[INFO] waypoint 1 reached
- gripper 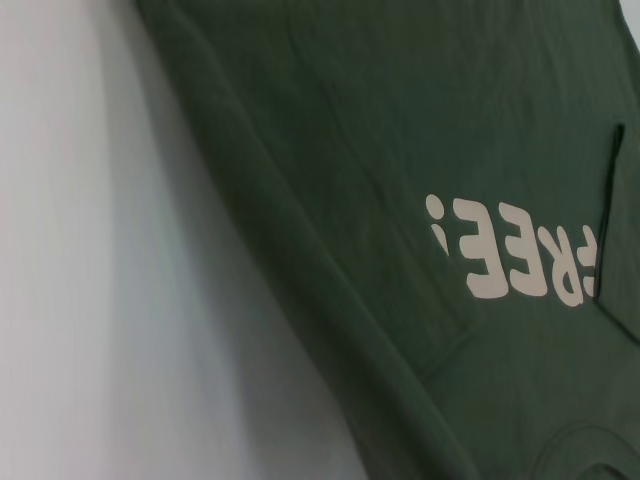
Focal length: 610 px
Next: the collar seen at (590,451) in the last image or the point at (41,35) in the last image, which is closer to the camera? The point at (41,35) in the last image.
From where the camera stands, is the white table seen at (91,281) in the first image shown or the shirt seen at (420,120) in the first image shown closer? The white table.
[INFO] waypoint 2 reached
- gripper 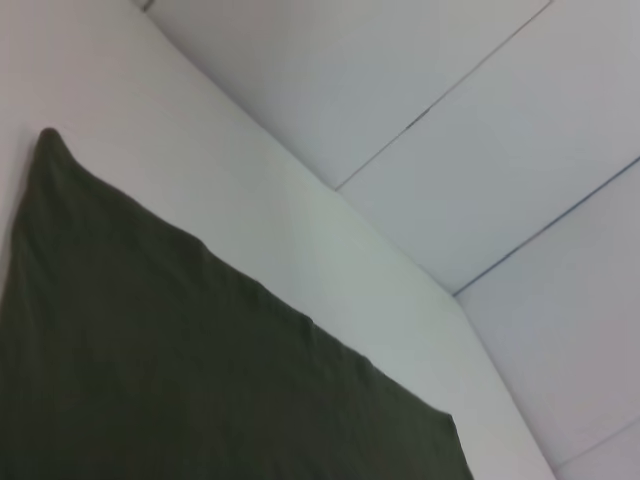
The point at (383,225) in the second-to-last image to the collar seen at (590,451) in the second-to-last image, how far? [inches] ~6.7 in.
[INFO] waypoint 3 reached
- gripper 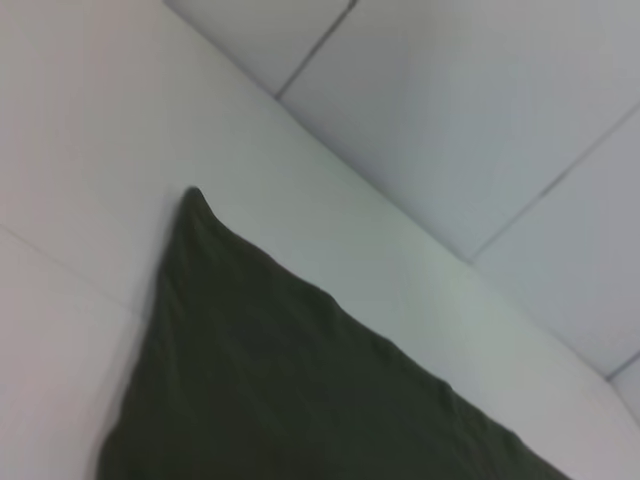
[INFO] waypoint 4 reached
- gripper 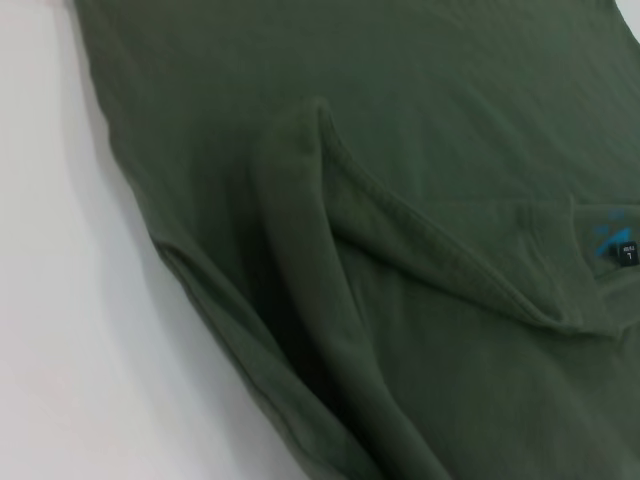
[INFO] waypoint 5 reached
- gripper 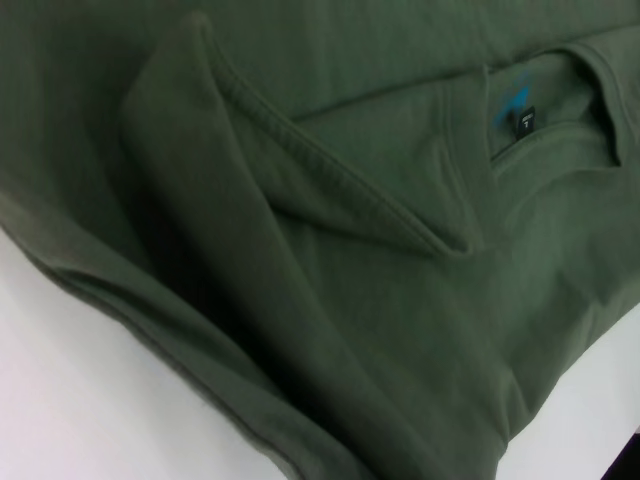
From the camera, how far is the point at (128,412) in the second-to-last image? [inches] ~7.6 in.
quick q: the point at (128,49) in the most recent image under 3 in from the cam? Nope.
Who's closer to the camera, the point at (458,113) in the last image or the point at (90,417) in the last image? The point at (90,417) in the last image.
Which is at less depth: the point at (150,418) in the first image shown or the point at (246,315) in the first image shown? The point at (150,418) in the first image shown.
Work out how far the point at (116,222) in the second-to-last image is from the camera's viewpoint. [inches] ~9.0 in.
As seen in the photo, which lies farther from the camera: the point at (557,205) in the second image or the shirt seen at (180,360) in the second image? The point at (557,205) in the second image.
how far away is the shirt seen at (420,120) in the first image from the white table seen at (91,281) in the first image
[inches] ~7.7 in.
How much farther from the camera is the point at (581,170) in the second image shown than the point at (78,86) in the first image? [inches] 33.1 in.
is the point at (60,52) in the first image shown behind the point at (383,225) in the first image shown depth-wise Nope.
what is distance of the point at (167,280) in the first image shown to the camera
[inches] ~7.9 in.
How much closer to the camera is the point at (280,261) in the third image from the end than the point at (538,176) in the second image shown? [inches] 22.5 in.
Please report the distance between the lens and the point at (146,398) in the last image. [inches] ~7.5 in.
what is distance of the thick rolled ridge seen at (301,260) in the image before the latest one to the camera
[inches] ~9.8 in.
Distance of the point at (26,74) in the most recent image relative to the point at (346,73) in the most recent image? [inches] ~5.1 in.
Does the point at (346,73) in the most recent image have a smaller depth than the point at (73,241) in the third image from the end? Yep.
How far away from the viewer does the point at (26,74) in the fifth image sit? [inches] ~7.1 in.
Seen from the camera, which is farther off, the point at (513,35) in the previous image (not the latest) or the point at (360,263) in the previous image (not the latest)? The point at (513,35) in the previous image (not the latest).
